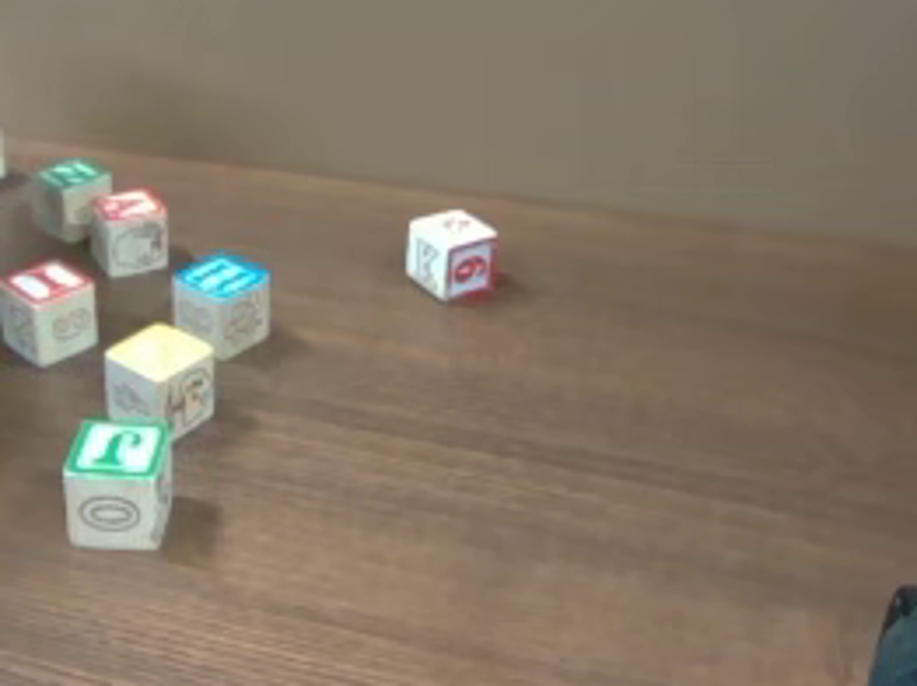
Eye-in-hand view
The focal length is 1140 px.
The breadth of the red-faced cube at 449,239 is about 4 cm.
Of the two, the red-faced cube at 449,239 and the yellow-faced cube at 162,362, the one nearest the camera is the yellow-faced cube.
